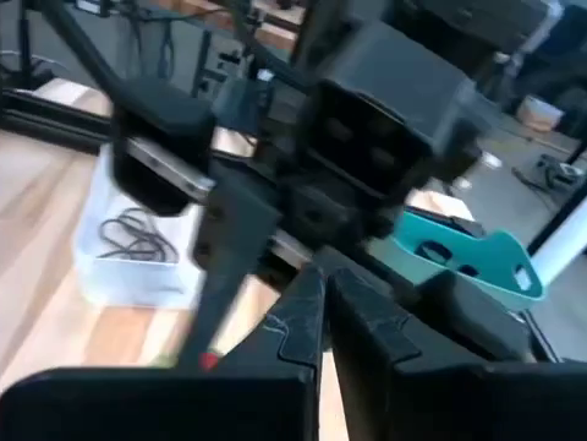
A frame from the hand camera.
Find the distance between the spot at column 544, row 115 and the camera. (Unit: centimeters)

439.1cm.

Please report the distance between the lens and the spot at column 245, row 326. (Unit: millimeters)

387mm.

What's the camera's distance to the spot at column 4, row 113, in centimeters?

49.6cm.

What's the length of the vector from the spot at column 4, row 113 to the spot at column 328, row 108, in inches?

20.8in.

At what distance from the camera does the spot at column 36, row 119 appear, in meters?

0.513m.

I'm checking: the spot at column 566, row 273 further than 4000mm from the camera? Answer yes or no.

No.

